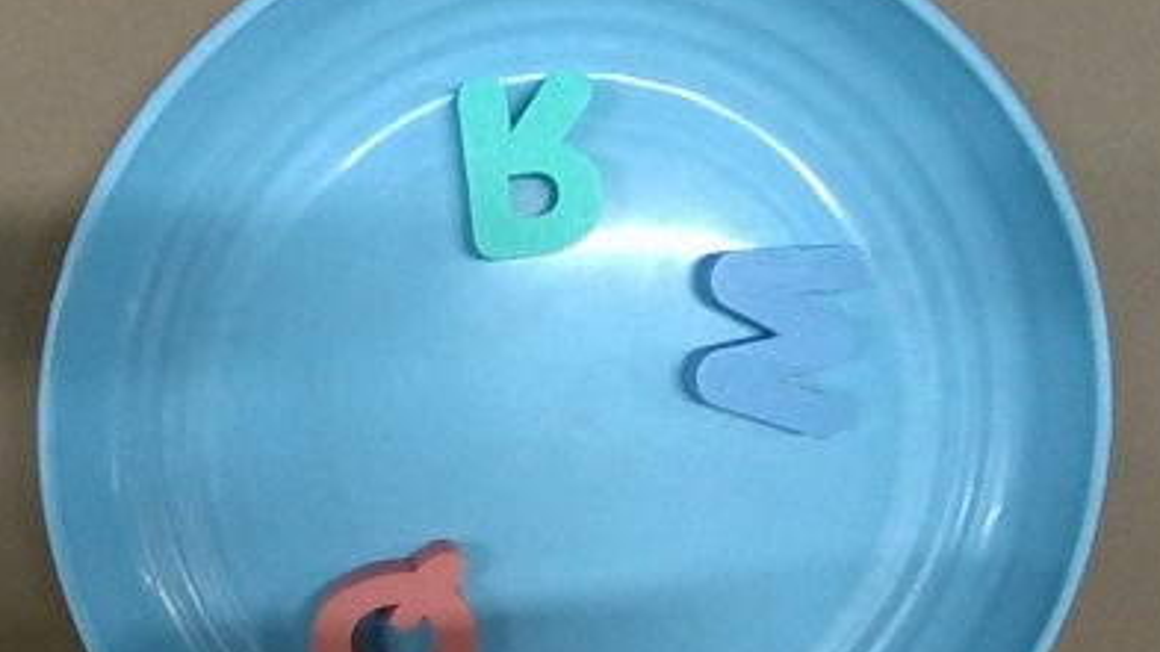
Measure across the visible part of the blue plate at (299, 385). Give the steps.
Physical size ~ 19.5 cm
Edge pixels: (93, 650), (1054, 170)
Apparent size = sqrt((1054 - 93)**2 + (650 - 170)**2) = 1074 px
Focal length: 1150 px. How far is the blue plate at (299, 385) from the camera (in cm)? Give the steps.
Distance = focal length * physical size / apparent size = 1150 * 19.5 / 1074 = 20.9 cm
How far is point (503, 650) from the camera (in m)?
0.228
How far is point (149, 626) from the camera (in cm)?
21.1
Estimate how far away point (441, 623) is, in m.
0.222
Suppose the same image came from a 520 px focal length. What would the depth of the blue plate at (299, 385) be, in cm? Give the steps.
Distance = focal length * physical size / apparent size = 520 * 19.5 / 1074 = 9.4 cm
